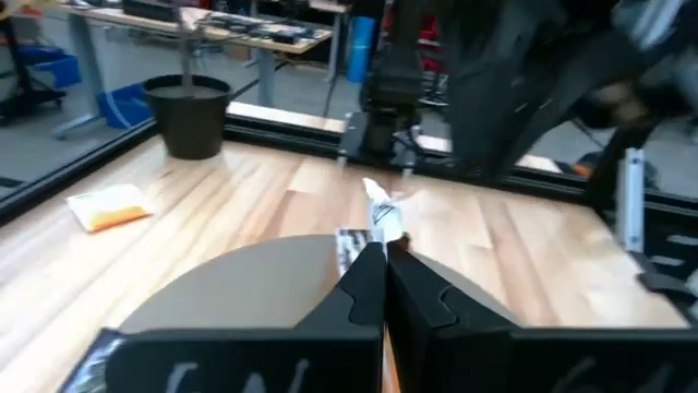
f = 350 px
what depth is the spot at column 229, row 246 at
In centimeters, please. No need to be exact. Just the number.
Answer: 38
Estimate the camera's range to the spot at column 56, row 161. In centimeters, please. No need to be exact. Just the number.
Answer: 194
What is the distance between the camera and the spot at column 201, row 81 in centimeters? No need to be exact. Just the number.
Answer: 54
